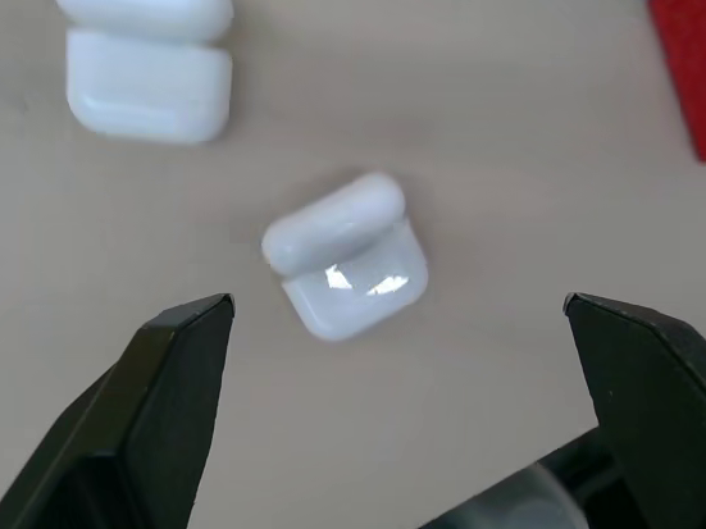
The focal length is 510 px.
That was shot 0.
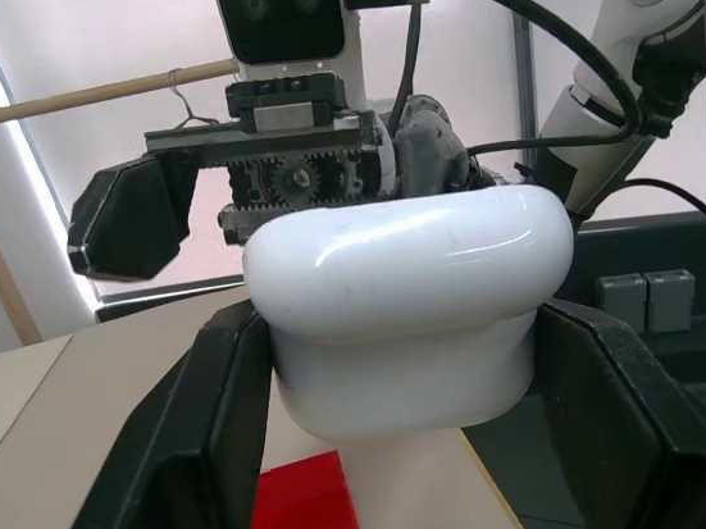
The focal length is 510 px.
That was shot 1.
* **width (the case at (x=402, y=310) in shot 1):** 4.7 centimetres
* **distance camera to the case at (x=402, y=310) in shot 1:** 7.8 centimetres
